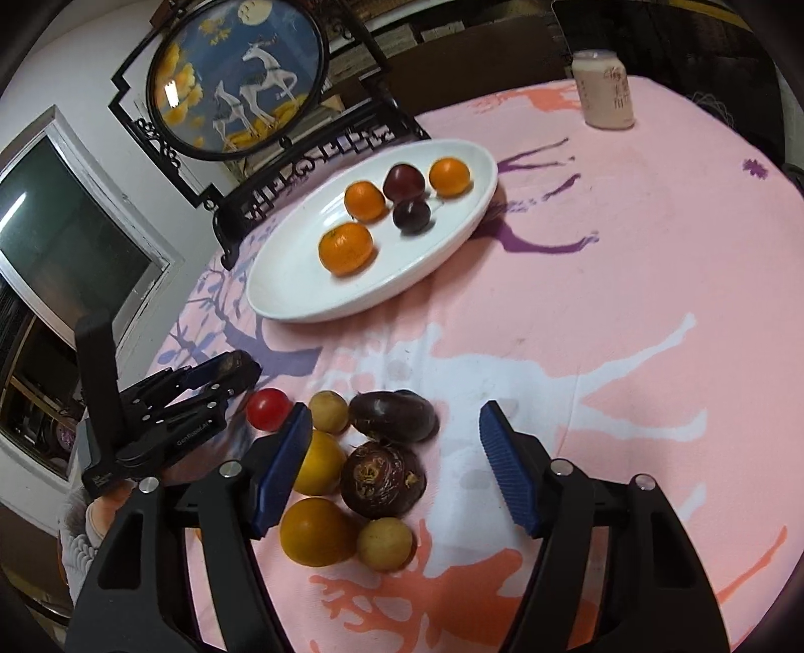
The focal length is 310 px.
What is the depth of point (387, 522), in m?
0.114
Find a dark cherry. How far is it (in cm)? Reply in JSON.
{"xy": [411, 216], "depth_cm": 22.8}
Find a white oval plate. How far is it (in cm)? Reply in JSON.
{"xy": [289, 287], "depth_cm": 28.5}
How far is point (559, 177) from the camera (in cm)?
21.2
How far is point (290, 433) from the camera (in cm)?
9.7
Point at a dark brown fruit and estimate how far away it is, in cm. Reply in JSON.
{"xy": [383, 481], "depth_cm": 12.5}
